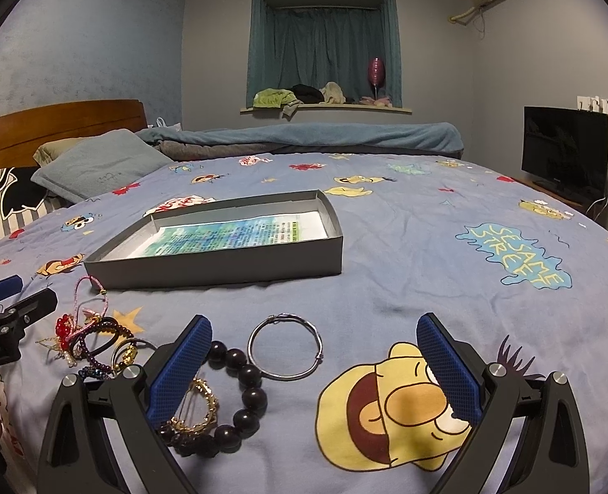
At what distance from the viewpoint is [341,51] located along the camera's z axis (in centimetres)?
228.2

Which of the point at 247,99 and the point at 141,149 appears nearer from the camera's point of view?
the point at 141,149

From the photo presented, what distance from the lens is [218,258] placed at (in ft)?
0.705

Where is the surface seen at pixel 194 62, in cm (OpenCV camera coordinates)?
(-112.1, -185.6, 190.3)

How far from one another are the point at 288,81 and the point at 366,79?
0.895m

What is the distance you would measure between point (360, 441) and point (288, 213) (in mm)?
334

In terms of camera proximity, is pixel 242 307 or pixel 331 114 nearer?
pixel 242 307

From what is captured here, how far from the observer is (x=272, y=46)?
2180 millimetres

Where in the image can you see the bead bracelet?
(235, 394)

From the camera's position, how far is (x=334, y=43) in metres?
2.239

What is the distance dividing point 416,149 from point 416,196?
816 millimetres

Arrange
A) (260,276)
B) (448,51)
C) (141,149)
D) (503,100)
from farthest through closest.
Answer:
(448,51)
(503,100)
(141,149)
(260,276)

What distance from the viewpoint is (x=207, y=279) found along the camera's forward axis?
22.4 cm

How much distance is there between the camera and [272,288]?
21.5 centimetres

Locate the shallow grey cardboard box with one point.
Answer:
(214,266)

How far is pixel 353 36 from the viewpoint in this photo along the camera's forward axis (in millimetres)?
2177

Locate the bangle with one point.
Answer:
(284, 347)

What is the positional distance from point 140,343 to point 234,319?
8.6cm

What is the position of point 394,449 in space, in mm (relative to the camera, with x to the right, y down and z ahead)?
(46, 104, 95)

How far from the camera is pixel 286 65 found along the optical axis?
7.791ft
